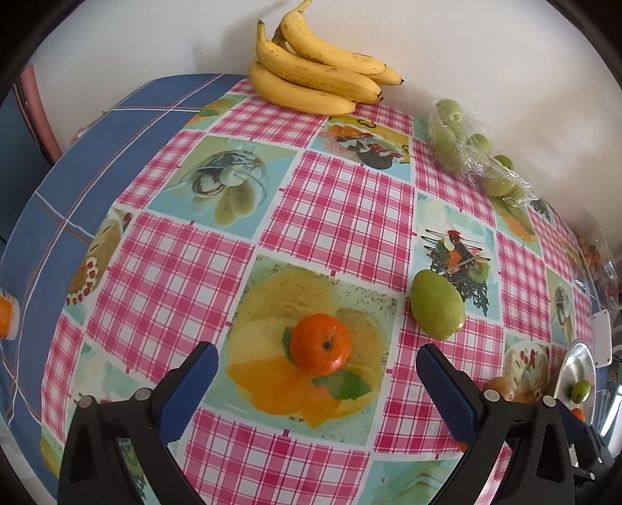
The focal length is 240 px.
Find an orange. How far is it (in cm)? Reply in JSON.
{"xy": [320, 344], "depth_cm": 13.0}
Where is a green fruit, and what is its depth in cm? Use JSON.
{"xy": [437, 305], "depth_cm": 14.6}
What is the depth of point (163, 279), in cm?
15.7
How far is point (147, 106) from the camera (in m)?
0.25
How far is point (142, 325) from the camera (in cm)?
14.0
